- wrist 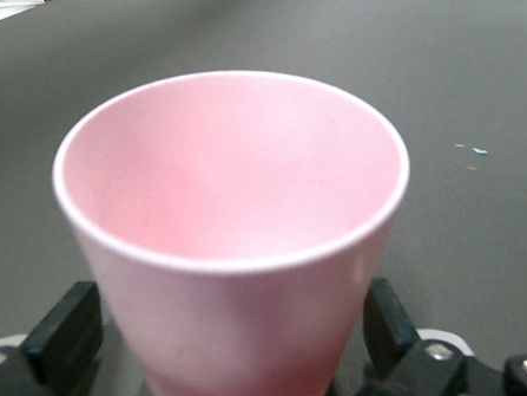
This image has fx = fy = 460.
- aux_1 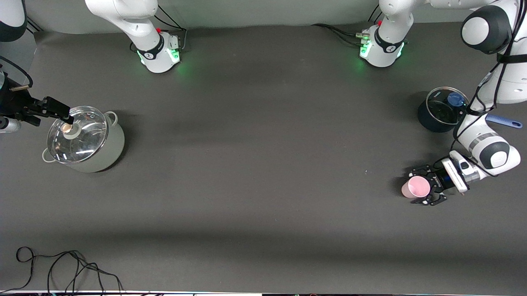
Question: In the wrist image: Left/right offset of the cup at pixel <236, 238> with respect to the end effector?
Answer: Right 0.1 cm.

